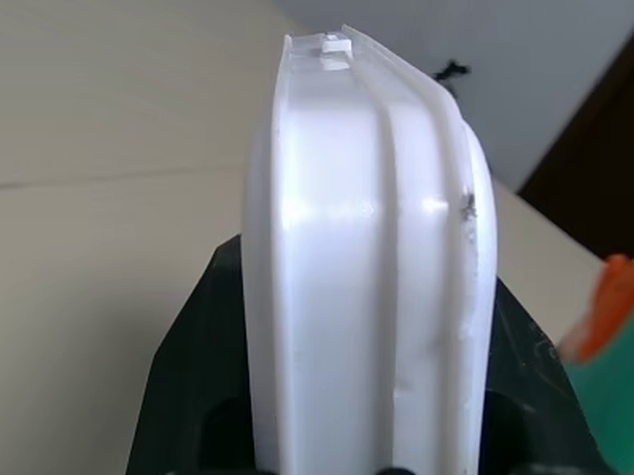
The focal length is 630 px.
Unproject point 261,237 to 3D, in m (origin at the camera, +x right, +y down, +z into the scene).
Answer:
(-0.006, 0.000, 0.068)

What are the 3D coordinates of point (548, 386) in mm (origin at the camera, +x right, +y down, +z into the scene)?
(28, 18, 78)

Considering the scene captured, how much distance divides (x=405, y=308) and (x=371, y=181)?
14 mm

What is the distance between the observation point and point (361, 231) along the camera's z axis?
2.63 inches

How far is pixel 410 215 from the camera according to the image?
66 millimetres

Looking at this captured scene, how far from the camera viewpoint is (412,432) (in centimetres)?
7.1

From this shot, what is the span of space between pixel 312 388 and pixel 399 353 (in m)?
0.01

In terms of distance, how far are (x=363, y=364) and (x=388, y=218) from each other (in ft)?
0.05

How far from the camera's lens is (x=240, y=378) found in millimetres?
78

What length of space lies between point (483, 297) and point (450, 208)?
0.034ft

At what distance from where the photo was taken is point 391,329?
0.07 meters

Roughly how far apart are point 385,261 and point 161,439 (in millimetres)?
33

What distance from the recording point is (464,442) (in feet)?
0.23

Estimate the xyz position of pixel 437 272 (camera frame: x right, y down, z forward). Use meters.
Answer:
(0.013, 0.004, 0.067)

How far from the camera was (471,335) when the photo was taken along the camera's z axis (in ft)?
0.23

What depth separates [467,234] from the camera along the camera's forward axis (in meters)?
0.07

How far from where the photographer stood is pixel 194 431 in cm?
7.1
